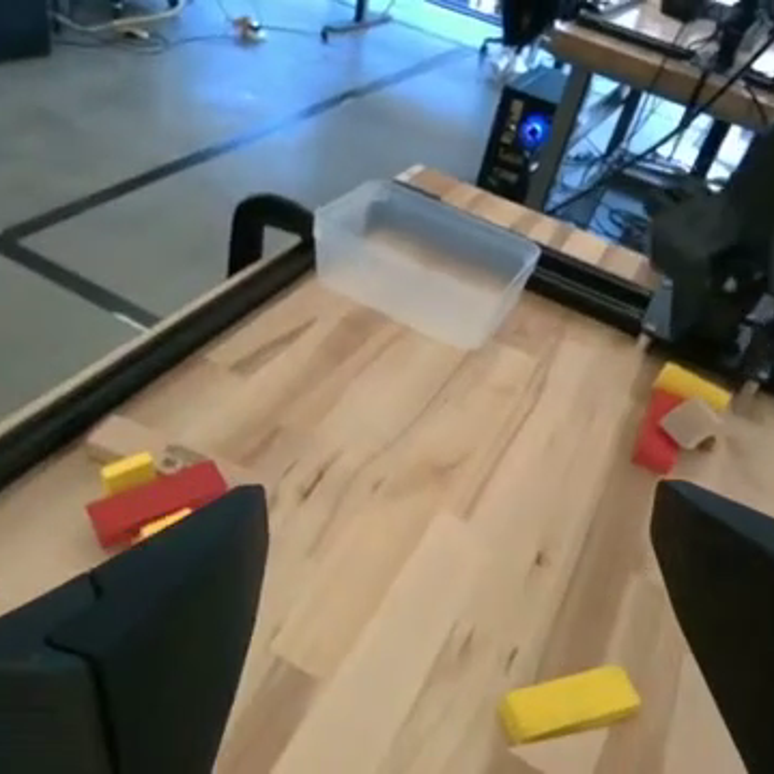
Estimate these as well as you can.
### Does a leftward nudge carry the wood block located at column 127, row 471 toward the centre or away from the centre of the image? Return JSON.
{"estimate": "away from the centre"}

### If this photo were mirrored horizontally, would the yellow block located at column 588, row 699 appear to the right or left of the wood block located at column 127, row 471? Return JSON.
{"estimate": "left"}

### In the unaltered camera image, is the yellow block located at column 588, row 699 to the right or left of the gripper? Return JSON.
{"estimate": "right"}

